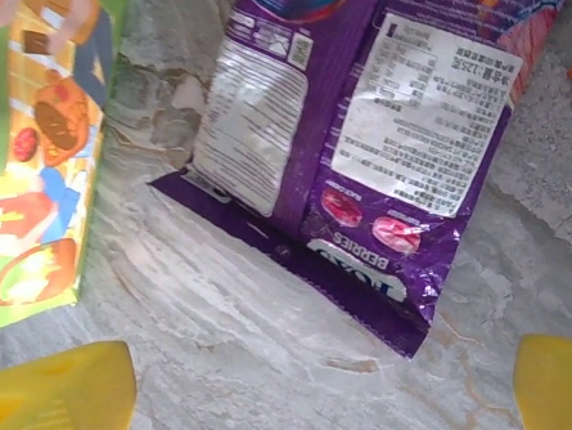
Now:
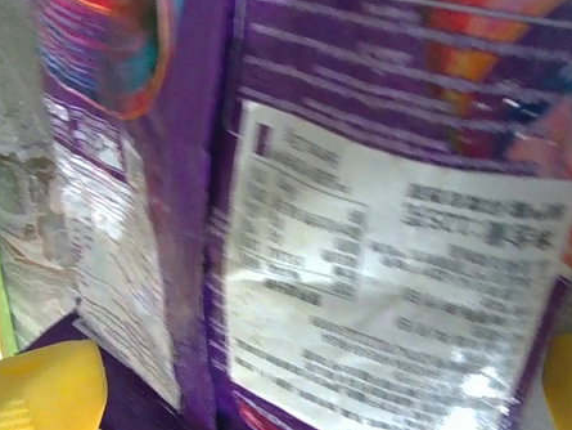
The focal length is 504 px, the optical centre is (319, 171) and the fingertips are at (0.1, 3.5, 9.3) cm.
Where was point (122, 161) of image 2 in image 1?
[287, 49]
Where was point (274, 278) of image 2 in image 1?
[380, 97]
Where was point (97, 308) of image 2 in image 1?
[218, 154]
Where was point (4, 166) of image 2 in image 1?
[138, 74]
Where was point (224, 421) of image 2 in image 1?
[309, 207]
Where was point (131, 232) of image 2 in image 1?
[274, 93]
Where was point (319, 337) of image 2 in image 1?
[396, 130]
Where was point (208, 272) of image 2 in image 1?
[341, 98]
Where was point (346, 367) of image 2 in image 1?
[405, 146]
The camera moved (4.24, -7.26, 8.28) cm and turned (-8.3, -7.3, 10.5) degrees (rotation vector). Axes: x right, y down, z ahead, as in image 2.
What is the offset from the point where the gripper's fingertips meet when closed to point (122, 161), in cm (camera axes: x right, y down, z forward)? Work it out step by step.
Match in image 1: (287, 49)
Lens distortion: small
Without the rotation = (287, 49) rotated by (8.3, 7.3, -10.5) degrees = (321, -28)
Parallax in x = 321 − 122 = 199 px
Pixels from centre = 321 − 319 = 2 px
Depth = (focal length × move right − pixels from centre × move ahead) / parallax = (504 × 4.24 − 2 × 8.28) / 199 = (2136.96 − 16.56) / 199 = 2120.4 / 199 = 10.7 cm
Right of the camera = (x − centre x) × depth / focal length = (122 − 319) × 10.7 / 504 = -4.2 cm
Down from the camera = (y − centre y) × depth / focal length = (161 − 171) × 10.7 / 504 = -0.2 cm
Offset = (right, down, depth) − fingertips = (-4.2, -0.2, 10.7) − (0.1, 3.5, 9.3) = (-4.3, -3.7, 1.4) cm
Would the fingertips close on that exact spot? no
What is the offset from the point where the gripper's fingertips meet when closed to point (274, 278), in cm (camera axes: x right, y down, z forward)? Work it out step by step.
Match in image 1: (380, 97)
Lens distortion: small
Without the rotation = (380, 97) rotated by (8.3, 7.3, -10.5) degrees = (427, 1)
Parallax in y = 1 − 278 = -277 px
Pixels from centre = 1 − 171 = -170 px
Depth = (focal length × move down − pixels from centre × move ahead) / parallax = (504 × (-7.26) − (-170) × 8.28) / (-277) = (-3659.04 − (-1407.6)) / (-277) = -2251.44 / (-277) = 8.1 cm
Right of the camera = (x − centre x) × depth / focal length = (274 − 319) × 8.1 / 504 = -0.7 cm
Down from the camera = (y − centre y) × depth / focal length = (278 − 171) × 8.1 / 504 = 1.7 cm
Offset = (right, down, depth) − fingertips = (-0.7, 1.7, 8.1) − (0.1, 3.5, 9.3) = (-0.8, -1.8, -1.2) cm
Would the fingertips close on that exact spot? no
